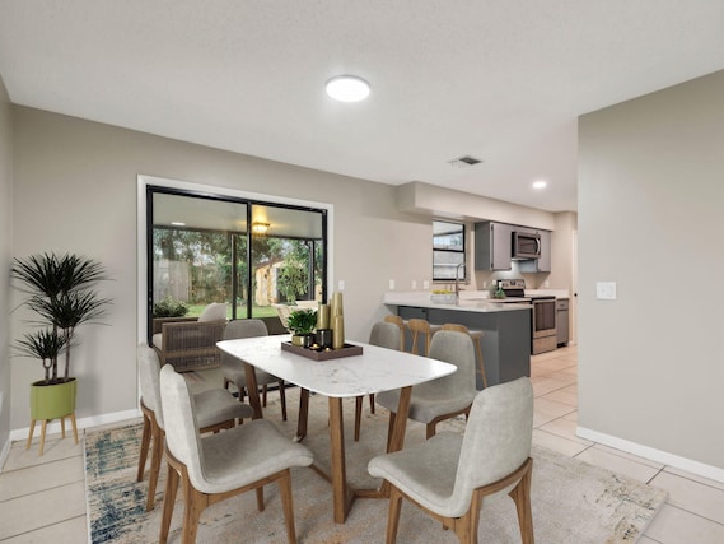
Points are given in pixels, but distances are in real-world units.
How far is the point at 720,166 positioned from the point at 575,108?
98 centimetres

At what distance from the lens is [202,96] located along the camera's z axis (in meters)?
2.78

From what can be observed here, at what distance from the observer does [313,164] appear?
4.42 metres

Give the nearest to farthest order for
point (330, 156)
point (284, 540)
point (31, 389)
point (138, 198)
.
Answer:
point (284, 540), point (31, 389), point (138, 198), point (330, 156)

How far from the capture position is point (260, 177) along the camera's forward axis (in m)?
4.17

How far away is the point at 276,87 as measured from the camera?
8.68 ft

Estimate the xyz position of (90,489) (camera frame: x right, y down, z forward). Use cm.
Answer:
(-151, 122, 225)

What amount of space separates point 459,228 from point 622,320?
3742mm

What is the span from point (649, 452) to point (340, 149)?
136 inches

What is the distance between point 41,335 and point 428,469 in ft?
9.50

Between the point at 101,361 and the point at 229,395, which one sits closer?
the point at 229,395

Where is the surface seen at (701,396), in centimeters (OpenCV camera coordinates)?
(210, 77, 242)

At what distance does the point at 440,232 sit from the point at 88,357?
187 inches

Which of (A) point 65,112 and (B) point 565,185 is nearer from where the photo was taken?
(A) point 65,112

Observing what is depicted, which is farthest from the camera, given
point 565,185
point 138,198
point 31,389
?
point 565,185

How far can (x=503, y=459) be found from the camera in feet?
4.39

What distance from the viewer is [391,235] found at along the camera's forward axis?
17.3 ft

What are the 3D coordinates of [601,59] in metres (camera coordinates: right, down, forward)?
(1.37, -1.22, 2.25)

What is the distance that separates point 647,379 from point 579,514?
1161 millimetres

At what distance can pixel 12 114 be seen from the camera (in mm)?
2923

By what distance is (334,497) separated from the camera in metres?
1.92

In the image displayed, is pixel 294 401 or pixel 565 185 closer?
pixel 294 401

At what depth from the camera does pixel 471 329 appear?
4.30 m
